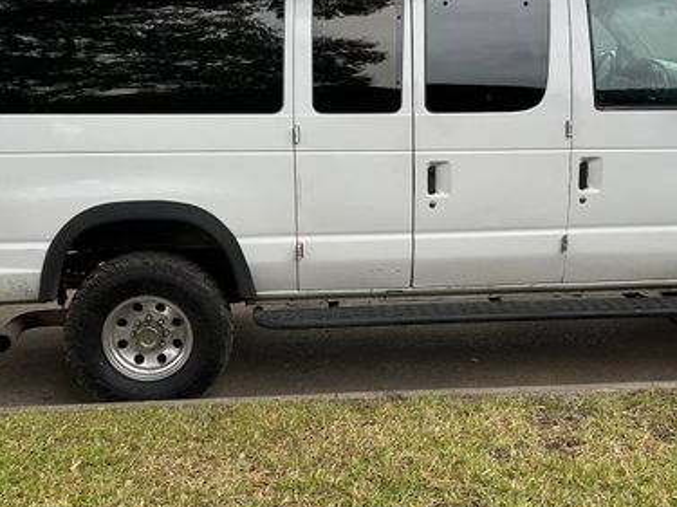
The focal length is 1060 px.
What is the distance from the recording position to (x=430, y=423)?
185 inches

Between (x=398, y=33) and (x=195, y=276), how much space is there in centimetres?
161

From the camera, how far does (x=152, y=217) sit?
17.5ft

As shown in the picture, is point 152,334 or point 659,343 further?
point 659,343

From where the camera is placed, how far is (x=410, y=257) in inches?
219

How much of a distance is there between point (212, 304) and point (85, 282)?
66 cm

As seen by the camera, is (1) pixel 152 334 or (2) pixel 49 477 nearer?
(2) pixel 49 477

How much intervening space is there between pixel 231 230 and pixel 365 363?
1456mm

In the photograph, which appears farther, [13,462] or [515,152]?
[515,152]

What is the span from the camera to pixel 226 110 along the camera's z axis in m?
5.36

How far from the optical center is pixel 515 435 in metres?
4.50

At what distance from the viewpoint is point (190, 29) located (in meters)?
5.37

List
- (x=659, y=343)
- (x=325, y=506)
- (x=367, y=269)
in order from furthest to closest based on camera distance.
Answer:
(x=659, y=343)
(x=367, y=269)
(x=325, y=506)

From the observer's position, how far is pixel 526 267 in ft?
18.5

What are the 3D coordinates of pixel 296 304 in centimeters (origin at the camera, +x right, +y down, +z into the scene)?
(-22, 28, 577)

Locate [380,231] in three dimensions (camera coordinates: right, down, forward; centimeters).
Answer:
(22, -11, 552)

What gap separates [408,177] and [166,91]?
50.8 inches

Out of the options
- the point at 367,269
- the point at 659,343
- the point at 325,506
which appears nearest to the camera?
the point at 325,506

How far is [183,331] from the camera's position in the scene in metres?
5.55

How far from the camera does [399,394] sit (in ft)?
17.5

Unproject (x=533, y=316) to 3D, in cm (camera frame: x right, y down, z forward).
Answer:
(103, 34, 559)

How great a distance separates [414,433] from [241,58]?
2.10 metres

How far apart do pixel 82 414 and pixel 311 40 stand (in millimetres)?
2166
